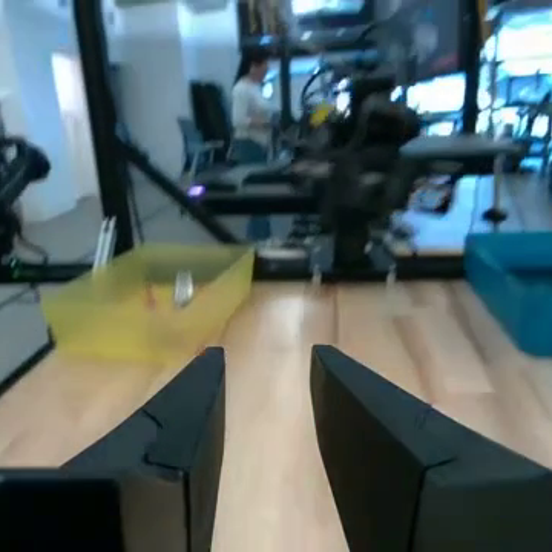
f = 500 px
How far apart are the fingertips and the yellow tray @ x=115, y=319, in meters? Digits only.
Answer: 0.447
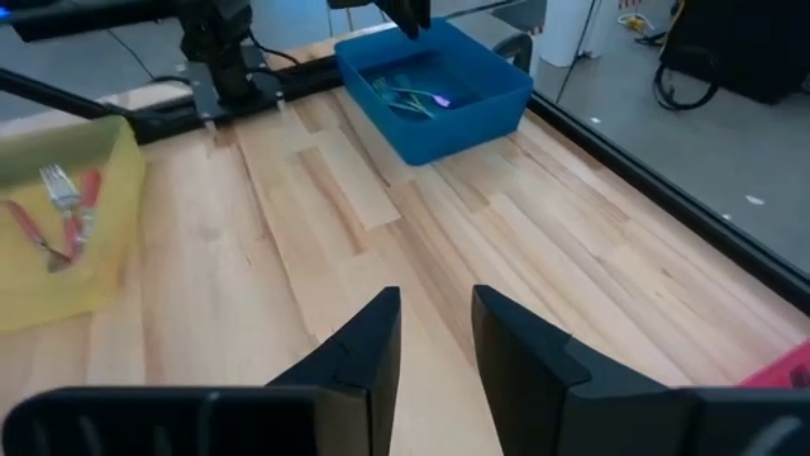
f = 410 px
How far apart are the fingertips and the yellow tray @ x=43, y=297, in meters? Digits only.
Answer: 0.417
